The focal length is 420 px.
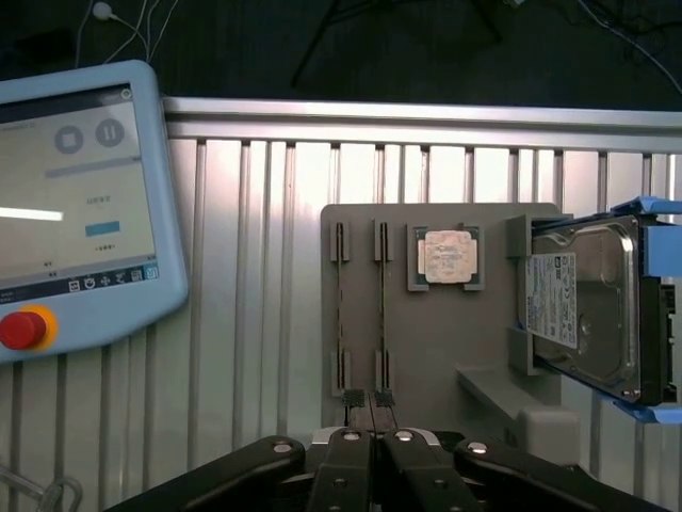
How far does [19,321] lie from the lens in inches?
12.37

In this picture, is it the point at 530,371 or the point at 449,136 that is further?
the point at 449,136

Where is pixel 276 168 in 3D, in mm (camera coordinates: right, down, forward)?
(-56, -83, 375)

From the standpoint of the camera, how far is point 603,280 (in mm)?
238

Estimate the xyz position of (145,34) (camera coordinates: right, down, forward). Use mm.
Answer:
(-585, -682, 1249)

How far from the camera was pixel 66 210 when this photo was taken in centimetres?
34.3

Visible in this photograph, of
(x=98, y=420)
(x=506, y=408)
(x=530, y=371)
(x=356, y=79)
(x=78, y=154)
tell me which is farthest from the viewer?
(x=356, y=79)

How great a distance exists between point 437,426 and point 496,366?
0.237 ft

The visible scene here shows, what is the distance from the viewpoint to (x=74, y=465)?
1.213ft

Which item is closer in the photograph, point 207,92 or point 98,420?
point 98,420

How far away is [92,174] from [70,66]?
1.226 m

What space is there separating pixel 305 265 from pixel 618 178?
0.291m

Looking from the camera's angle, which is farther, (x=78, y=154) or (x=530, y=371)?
(x=78, y=154)

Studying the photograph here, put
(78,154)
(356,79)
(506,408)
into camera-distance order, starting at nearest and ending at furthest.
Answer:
(506,408) < (78,154) < (356,79)

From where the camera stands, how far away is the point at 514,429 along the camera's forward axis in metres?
0.243

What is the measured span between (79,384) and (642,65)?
5.104 feet

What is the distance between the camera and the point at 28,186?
34.5 cm

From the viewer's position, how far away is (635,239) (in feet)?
0.712

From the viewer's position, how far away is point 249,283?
0.371 metres

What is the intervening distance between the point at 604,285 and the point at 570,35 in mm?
1291

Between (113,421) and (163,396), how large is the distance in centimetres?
5.1

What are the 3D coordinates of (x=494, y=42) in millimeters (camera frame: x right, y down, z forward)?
(448, -633, 1201)

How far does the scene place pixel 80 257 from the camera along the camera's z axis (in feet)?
1.116
